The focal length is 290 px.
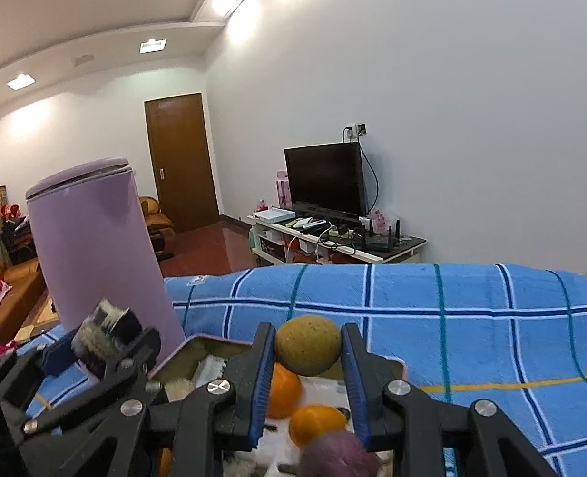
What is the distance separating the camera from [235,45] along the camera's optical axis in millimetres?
2803

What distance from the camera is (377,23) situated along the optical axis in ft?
4.275

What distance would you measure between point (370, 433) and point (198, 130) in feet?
14.816

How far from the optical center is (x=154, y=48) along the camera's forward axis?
10.122ft

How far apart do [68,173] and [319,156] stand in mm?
1783

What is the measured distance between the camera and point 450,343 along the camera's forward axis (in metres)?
0.234

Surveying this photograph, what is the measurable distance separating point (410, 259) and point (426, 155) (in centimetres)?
56.4

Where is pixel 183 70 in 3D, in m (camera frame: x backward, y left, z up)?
(-3.705, 1.682, 2.582)

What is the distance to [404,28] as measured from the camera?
3.884 ft

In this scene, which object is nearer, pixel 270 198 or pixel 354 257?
pixel 354 257

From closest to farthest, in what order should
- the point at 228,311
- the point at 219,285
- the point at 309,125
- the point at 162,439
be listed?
the point at 162,439
the point at 228,311
the point at 219,285
the point at 309,125

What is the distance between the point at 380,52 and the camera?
4.500 feet

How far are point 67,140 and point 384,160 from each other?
405.4 centimetres

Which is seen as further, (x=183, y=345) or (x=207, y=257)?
(x=207, y=257)

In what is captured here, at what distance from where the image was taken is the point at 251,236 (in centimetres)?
268.2

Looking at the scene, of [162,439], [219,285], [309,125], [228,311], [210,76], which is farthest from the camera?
[210,76]

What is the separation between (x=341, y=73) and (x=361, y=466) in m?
1.988

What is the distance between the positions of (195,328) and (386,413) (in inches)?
12.43

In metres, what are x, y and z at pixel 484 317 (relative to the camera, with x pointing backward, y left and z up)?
(-0.236, -0.188, -0.076)

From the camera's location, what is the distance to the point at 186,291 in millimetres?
385

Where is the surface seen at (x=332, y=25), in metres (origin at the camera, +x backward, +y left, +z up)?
(-1.589, -0.246, 1.455)

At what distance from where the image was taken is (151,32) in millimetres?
2628

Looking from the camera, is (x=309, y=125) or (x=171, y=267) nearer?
(x=309, y=125)
